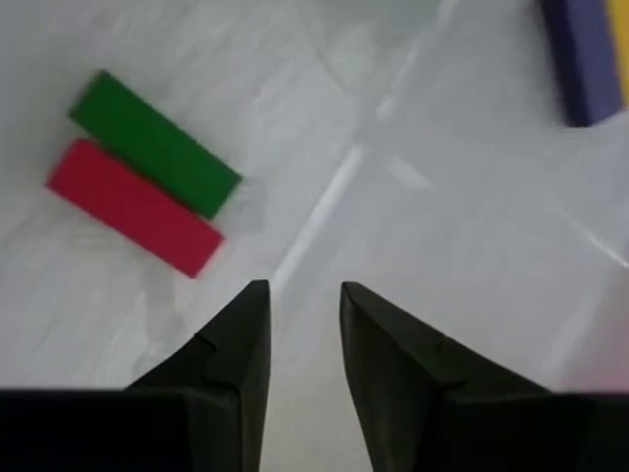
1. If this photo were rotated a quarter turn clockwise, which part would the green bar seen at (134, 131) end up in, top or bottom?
top
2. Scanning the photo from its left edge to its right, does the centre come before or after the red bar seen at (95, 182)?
after
